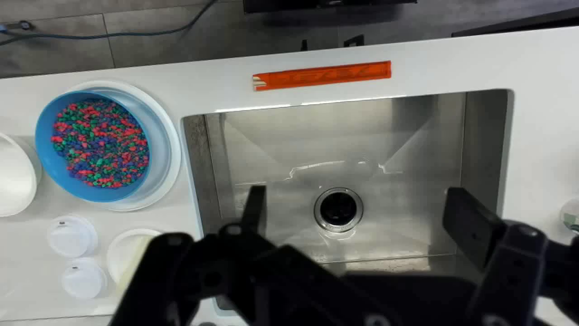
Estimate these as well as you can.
What distance is the spot at (419, 37) from the camera at?
a) 137.4 cm b) 297.8 cm c) 645.5 cm
Answer: a
Is the spot at (258, 290) nearer the camera than the spot at (21, 243) is?
a) Yes b) No
Answer: a
Seen from the camera, which is farther off, the spot at (186, 35) or the spot at (353, 65)?
a) the spot at (353, 65) b) the spot at (186, 35)
Answer: b
Tell me which of the spot at (249, 107) and the spot at (59, 13) is more distant from the lens.
a) the spot at (59, 13) b) the spot at (249, 107)
Answer: a
